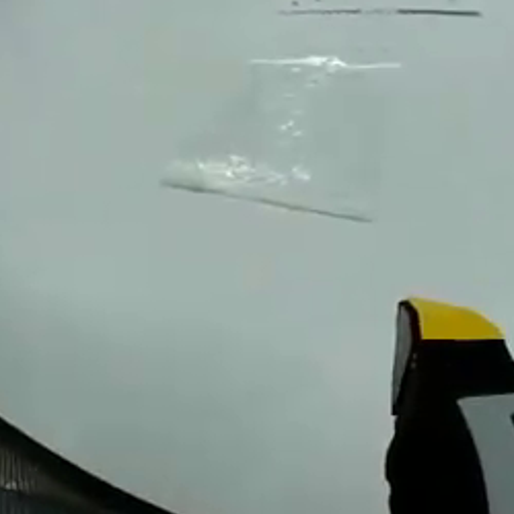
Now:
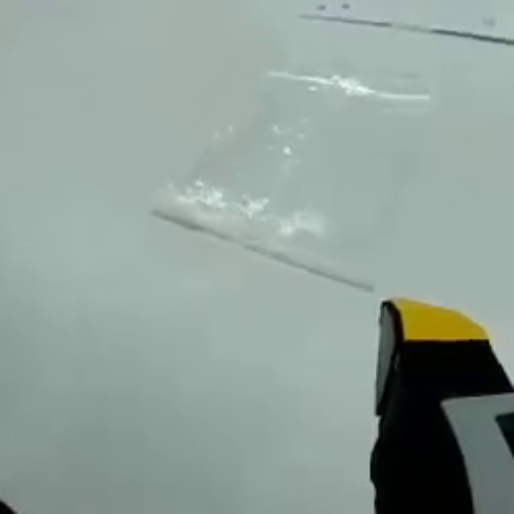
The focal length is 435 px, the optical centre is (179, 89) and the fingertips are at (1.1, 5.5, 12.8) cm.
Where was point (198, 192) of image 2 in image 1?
[199, 161]
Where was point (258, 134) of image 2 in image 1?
[246, 112]
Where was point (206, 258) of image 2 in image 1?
[212, 212]
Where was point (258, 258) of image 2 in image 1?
[258, 207]
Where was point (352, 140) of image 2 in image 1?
[334, 109]
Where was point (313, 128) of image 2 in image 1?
[297, 102]
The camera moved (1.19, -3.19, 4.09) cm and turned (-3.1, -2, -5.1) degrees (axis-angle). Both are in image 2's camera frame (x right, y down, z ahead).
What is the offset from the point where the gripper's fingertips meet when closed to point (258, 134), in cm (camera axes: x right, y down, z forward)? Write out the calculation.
Match in image 1: (246, 112)
Lens distortion: small
Corrected for the turn = (246, 112) rotated by (3.1, 2, 5.1) degrees = (260, 95)
Shift in y = 95 - 134 = -39 px
Pixels from centre = 95 - 89 = 6 px
Depth = (focal length * move down - pixels from centre * move ahead) / shift = (435 * (-3.19) - 6 * 4.09) / (-39) = (-1387.65 - 24.54) / (-39) = -1412.19 / (-39) = 36.2 cm
Right of the camera = (x - centre x) * depth / focal length = (258 - 179) * 36.2 / 435 = 6.6 cm
Down from the camera = (y - centre y) * depth / focal length = (134 - 89) * 36.2 / 435 = 3.7 cm
Offset = (right, down, depth) - fingertips = (6.6, 3.7, 36.2) - (1.1, 5.5, 12.8) = (5.5, -1.8, 23.4) cm
If I closed now, would that point be between the fingertips? no
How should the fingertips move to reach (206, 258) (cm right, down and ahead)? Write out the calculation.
Match in image 1: (212, 212)
Lens distortion: small
Corrected for the turn = (212, 212) rotated by (3.1, 2, 5.1) degrees = (217, 190)
Shift in y = 190 - 258 = -68 px
Pixels from centre = 190 - 89 = 101 px
Depth = (focal length * move down - pixels from centre * move ahead) / shift = (435 * (-3.19) - 101 * 4.09) / (-68) = (-1387.65 - 413.09) / (-68) = -1800.74 / (-68) = 26.5 cm
Right of the camera ≈ 1.8 cm
Down from the camera ≈ 10.9 cm
Offset = (right, down, depth) - fingertips = (1.8, 10.9, 26.5) - (1.1, 5.5, 12.8) = (0.7, 5.4, 13.7) cm
If I closed now, would that point be between the fingertips? no
